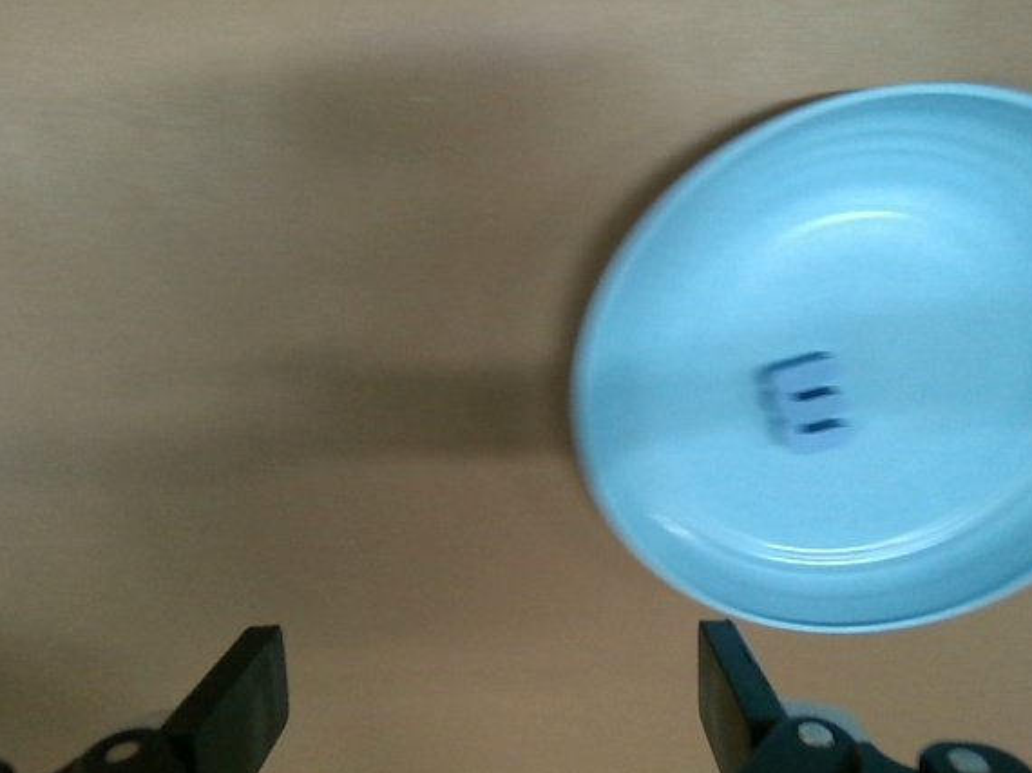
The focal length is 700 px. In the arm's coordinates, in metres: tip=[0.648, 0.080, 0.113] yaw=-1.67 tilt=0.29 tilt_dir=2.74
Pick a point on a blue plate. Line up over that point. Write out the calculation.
Blue plate: pixel (971, 556)
Spot straight below the gripper: (533, 418)
Error right in the picture ≈ 0.168 m
Error up in the picture ≈ -0.048 m
Picture right, in the arm's axes = (cos(yaw), sin(yaw)) = (cos(-1.67), sin(-1.67)) = (-0.099, -0.995)
Picture up, in the arm's axes = (-sin(yaw), cos(yaw)) = (0.995, -0.099)
Move = error right · picture right + error up · picture up = 0.168 · (-0.099, -0.995) + (-0.048) · (0.995, -0.099) = (-0.064, -0.162) m
Target = tip + move = (0.648, 0.080) + (-0.064, -0.162) = (0.584, -0.082) m
Distance to move = √((-0.064)² + (-0.162)²) = 0.174 m
Already lined up (within 0.02 m)? 0.174 ≥ 0.02, so no
